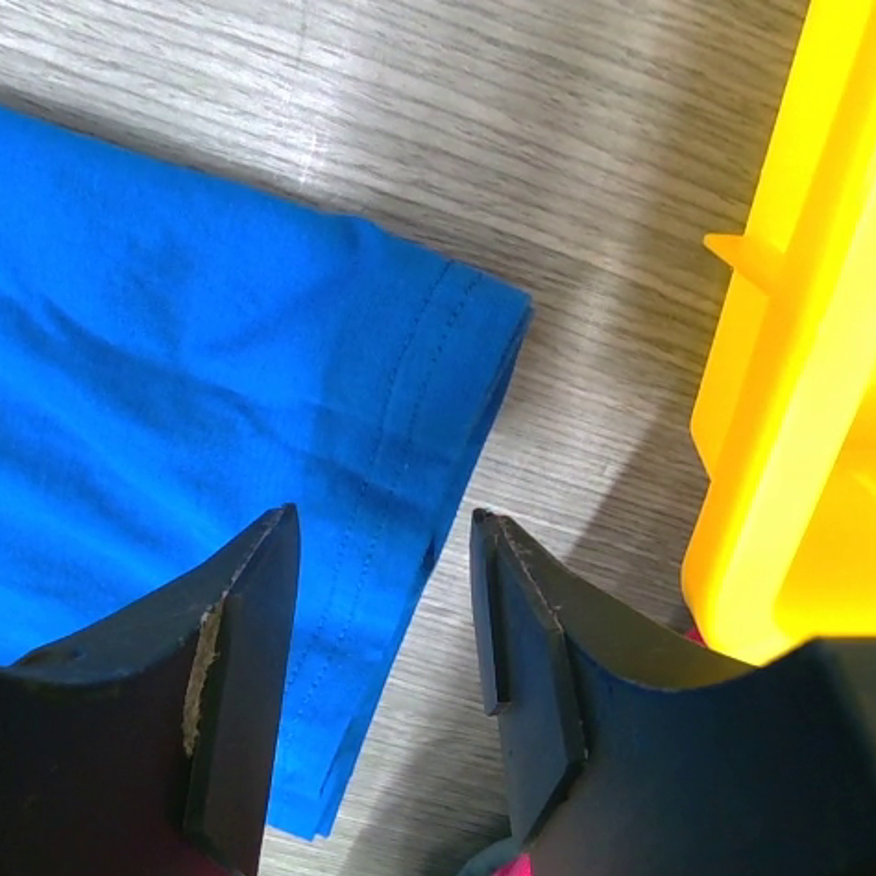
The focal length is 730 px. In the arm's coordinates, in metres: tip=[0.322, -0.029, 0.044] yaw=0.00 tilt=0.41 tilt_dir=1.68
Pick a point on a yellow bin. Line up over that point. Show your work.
Yellow bin: at (843, 407)
Where the gripper would land: (391, 486)
Gap right in the image: about 0.064 m
Gap up in the image: about 0.045 m
Image right, in the arm's axes = (cos(yaw), sin(yaw)) = (cos(0.00), sin(0.00)) = (1.000, 0.000)
Image up, in the arm's axes = (-sin(yaw), cos(yaw)) = (0.000, 1.000)
Move = gap right * image right + gap up * image up = 0.064 * (1.000, 0.000) + 0.045 * (0.000, 1.000) = (0.064, 0.045) m
New position = tip + move = (0.322, -0.029) + (0.064, 0.045) = (0.386, 0.016) m
Length of the move = sqrt(0.064^2 + 0.045^2) = 0.078 m
Lined up before the move (within 0.02 m)? 0.078 >= 0.02, so no
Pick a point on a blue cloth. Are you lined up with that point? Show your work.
Blue cloth: at (87, 352)
Where the gripper would land: (391, 486)
Gap right in the image: about -0.066 m
Gap up in the image: about 0.031 m
Image right, in the arm's axes = (cos(yaw), sin(yaw)) = (cos(0.00), sin(0.00)) = (1.000, 0.000)
Image up, in the arm's axes = (-sin(yaw), cos(yaw)) = (0.000, 1.000)
Move = gap right * image right + gap up * image up = -0.066 * (1.000, 0.000) + 0.031 * (0.000, 1.000) = (-0.066, 0.031) m
New position = tip + move = (0.322, -0.029) + (-0.066, 0.031) = (0.256, 0.002) m
Length of the move = sqrt((-0.066)^2 + 0.031^2) = 0.073 m
Lined up (within 0.02 m)? 0.073 >= 0.02, so no
